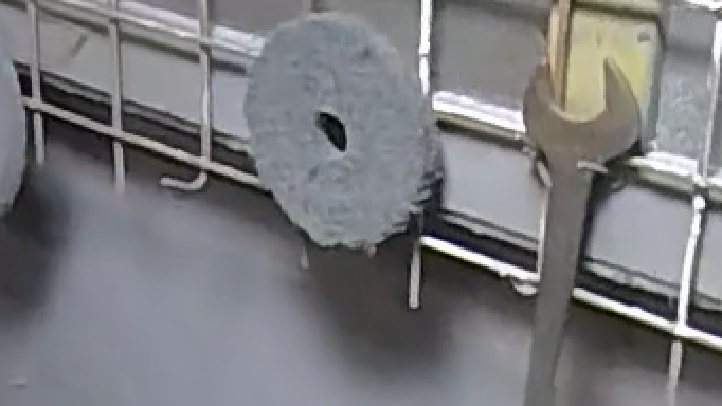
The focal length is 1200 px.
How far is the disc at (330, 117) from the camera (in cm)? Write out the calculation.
Opposite edges: (342, 13), (344, 249)
Real span: about 8.6 cm
Span in the image = sqrt((344 - 342)^2 + (249 - 13)^2) = 236 px
Distance = focal length * real span / span in the image = 1200 * 8.6 / 236 = 43.7 cm
